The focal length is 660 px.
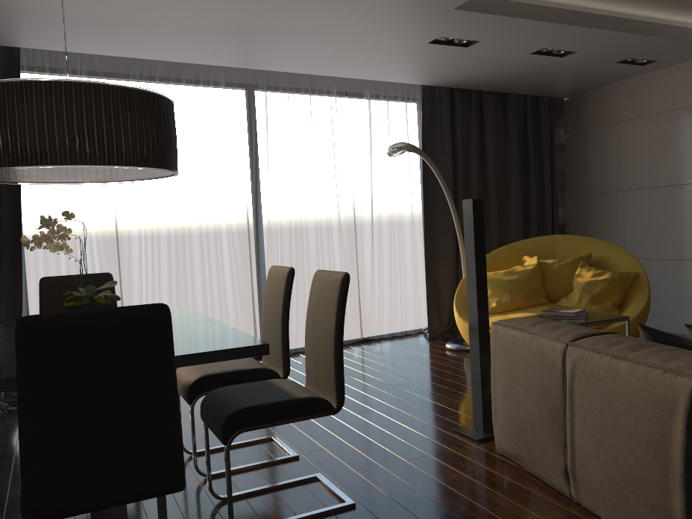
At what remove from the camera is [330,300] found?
2.77 m

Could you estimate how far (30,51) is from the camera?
5175 millimetres

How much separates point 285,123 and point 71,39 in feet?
6.57

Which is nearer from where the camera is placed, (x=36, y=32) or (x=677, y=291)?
(x=36, y=32)

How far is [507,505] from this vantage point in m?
2.60

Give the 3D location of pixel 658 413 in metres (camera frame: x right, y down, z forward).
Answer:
(0.97, 0.48, 1.96)

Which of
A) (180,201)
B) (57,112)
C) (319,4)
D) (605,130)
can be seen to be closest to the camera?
(57,112)

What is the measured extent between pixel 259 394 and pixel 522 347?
1137 millimetres

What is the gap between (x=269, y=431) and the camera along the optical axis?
386 centimetres

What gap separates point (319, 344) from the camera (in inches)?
112

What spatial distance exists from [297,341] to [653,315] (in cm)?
346

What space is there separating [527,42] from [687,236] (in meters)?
2.41

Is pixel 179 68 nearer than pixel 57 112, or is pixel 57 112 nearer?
pixel 57 112

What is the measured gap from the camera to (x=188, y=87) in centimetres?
569

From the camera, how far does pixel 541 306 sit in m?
4.96

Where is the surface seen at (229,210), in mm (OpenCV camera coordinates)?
(-1026, -434, 5944)

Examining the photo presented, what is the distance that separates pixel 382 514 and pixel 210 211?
3759 millimetres

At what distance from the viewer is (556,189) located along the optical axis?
731 centimetres

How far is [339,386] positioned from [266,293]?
3.48 ft

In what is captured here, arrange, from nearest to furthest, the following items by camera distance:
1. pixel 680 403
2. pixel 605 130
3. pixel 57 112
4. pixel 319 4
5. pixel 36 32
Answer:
pixel 680 403 < pixel 57 112 < pixel 319 4 < pixel 36 32 < pixel 605 130

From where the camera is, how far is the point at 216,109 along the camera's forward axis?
19.1 ft

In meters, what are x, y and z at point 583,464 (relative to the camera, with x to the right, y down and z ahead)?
(0.88, 0.76, 2.37)

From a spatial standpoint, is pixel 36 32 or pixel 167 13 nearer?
pixel 167 13
